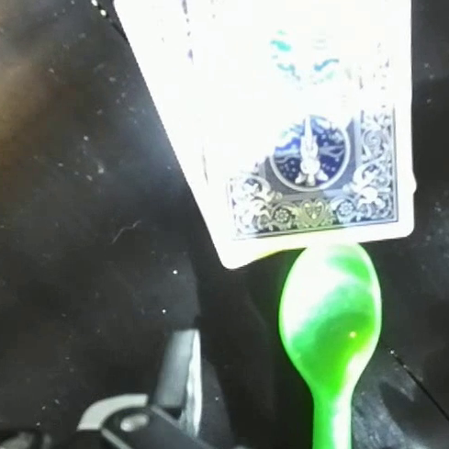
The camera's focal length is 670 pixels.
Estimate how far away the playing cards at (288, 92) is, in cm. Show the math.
True size ~ 7.6 cm
Opposite edges: (159, 117), (410, 70)
Apparent size = sqrt((410 - 159)**2 + (117 - 70)**2) = 255 px
Distance = focal length * true size / apparent size = 670 * 7.6 / 255 = 20.0 cm
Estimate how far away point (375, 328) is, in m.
0.21
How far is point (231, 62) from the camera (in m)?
0.19
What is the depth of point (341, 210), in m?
0.21
